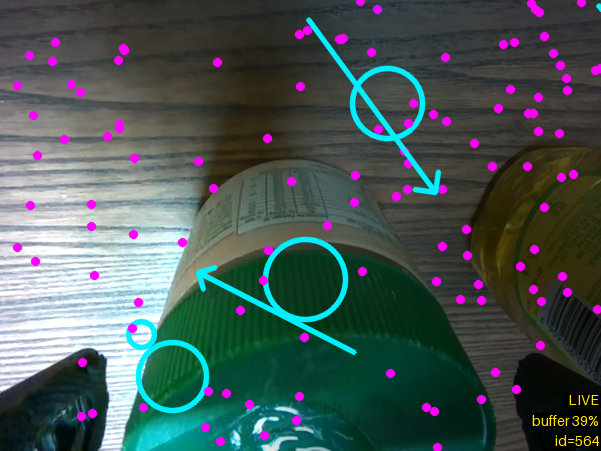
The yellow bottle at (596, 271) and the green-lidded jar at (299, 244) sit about 7.4 cm from each other.
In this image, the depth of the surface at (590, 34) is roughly 12.2 cm.
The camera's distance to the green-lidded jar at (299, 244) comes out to 8.4 cm.
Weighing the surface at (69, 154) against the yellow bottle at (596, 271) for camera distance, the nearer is the yellow bottle at (596, 271).
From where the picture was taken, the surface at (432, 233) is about 14.9 cm away.
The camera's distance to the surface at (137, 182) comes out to 13.2 cm.
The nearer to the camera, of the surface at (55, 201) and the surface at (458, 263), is the surface at (55, 201).
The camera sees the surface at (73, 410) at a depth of 8.2 cm.
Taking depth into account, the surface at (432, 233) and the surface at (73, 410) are 12.0 cm apart.
